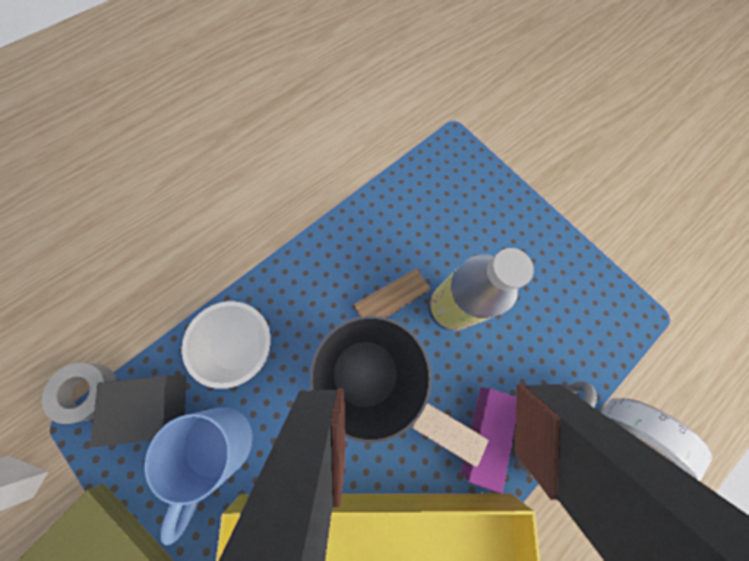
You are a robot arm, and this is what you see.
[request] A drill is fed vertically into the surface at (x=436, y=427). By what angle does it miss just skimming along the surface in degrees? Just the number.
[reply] 90
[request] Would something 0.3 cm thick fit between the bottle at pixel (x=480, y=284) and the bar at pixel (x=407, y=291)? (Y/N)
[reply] Y.
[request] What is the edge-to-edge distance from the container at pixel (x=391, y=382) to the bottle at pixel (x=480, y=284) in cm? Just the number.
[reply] 6.0
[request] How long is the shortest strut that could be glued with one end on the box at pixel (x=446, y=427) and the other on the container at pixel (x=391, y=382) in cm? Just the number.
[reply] 2.2
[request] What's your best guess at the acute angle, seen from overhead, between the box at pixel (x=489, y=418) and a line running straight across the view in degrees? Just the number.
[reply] 71
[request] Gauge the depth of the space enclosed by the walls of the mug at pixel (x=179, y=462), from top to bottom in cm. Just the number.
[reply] 6.1
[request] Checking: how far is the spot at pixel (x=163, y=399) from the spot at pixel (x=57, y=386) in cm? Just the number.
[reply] 12.2
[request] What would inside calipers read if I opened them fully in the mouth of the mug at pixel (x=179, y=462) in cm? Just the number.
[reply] 6.7
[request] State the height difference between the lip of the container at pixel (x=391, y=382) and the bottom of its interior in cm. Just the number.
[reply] 14.4
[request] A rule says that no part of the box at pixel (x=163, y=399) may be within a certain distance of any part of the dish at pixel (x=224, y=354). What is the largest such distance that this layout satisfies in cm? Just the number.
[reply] 1.4
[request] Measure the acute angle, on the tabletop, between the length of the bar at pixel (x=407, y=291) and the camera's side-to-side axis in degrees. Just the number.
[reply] 31
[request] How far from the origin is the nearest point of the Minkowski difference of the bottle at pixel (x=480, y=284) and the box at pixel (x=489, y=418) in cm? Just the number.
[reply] 6.9
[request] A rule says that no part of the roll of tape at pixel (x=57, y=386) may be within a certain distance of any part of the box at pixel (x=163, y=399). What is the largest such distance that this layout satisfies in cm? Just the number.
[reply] 0.9
